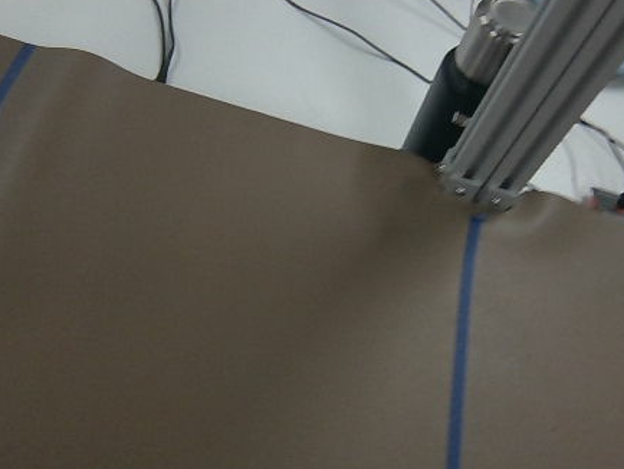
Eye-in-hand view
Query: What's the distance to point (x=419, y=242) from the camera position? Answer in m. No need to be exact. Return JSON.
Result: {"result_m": 0.45}
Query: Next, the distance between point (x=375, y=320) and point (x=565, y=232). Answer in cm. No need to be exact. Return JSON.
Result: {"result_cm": 15}
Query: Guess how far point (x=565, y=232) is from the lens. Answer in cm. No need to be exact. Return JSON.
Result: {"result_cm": 46}
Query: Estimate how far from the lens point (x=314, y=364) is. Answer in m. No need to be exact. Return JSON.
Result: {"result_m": 0.42}
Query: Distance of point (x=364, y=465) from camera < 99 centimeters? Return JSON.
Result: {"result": true}
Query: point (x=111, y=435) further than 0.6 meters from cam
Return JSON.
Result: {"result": false}
